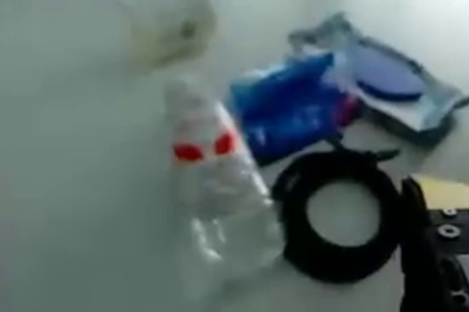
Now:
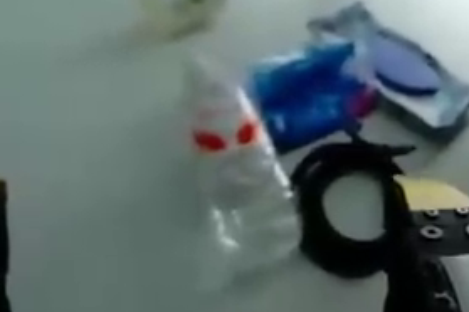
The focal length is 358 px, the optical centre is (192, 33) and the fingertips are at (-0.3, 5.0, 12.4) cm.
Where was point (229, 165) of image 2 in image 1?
[208, 176]
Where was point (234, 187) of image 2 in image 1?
[214, 196]
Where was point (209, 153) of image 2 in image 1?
[187, 164]
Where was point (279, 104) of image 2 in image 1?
[260, 117]
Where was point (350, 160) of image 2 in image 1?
[333, 168]
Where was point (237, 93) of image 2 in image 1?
[216, 105]
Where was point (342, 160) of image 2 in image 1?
[324, 169]
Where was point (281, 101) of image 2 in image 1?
[262, 114]
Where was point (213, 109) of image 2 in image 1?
[191, 121]
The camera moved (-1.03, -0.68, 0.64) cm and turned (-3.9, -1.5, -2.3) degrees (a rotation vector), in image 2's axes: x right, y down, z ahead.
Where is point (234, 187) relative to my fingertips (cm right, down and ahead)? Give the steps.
Same point in image 1: (214, 196)
Lens distortion: too large to triangulate
Estimated depth: about 20.7 cm
Right of the camera: about 2.6 cm
Down from the camera: about 9.6 cm
From the fingertips = (right, down, depth) - fingertips = (2.6, 9.6, 20.7) - (-0.3, 5.0, 12.4) = (2.9, 4.6, 8.3) cm
Between the fingers? no
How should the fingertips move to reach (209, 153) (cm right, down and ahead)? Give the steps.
Same point in image 1: (187, 164)
Lens distortion: small
With the camera's turn undone = (187, 164) rotated by (3.9, 1.5, 2.3) degrees = (192, 137)
Disparity in x = 192 - 209 = -17 px
Pixels from centre = 192 - 192 = 0 px
Depth = (focal length * move right - pixels from centre * move ahead) / disparity = (358 * (-1.03) - 0 * 0.64) / (-17) = (-368.74 - 0) / (-17) = -368.74 / (-17) = 21.7 cm
Right of the camera: about 1.0 cm
Down from the camera: about 7.6 cm
From the fingertips = (right, down, depth) - fingertips = (1.0, 7.6, 21.7) - (-0.3, 5.0, 12.4) = (1.3, 2.6, 9.3) cm
Between the fingers? no
